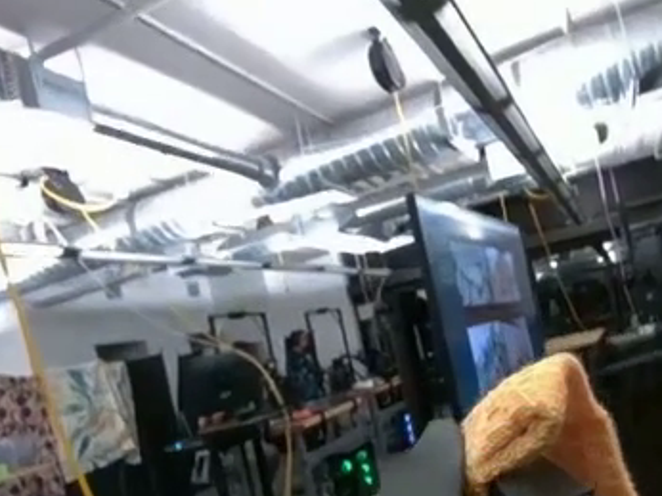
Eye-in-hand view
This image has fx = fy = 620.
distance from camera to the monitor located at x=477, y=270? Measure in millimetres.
About 1270 mm from the camera.

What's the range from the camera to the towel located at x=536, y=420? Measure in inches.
3.6 in, roughly.

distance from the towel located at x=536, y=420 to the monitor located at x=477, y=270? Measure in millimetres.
About 1194 mm, straight-line.

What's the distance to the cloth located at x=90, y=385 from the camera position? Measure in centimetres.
Estimated at 580.3 cm.

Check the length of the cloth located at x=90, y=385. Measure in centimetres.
Maybe 95.6 cm.

